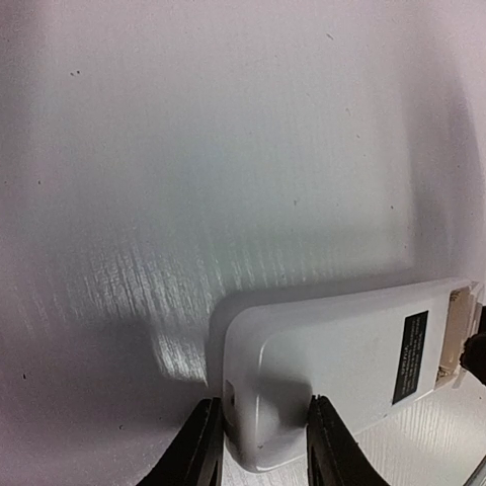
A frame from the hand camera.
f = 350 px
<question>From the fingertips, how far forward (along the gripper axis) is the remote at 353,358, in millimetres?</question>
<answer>14 mm</answer>
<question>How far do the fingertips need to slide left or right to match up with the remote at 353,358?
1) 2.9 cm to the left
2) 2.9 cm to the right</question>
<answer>2</answer>
